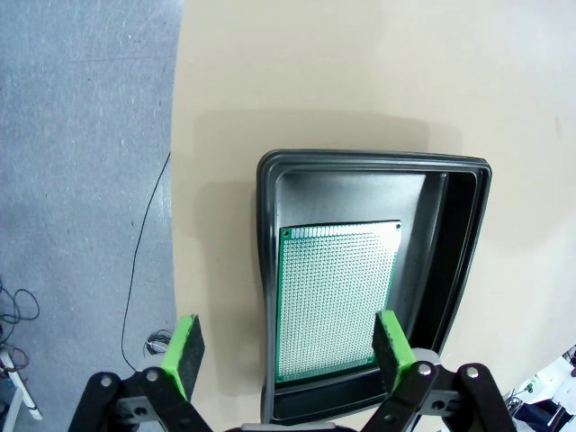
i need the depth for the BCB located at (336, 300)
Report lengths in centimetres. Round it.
21 centimetres
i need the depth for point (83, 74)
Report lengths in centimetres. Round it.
78 centimetres
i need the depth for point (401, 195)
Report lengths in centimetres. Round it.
19 centimetres
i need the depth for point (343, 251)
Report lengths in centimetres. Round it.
19 centimetres
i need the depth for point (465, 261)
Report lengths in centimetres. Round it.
19 centimetres
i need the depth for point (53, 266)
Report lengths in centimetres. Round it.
96 centimetres
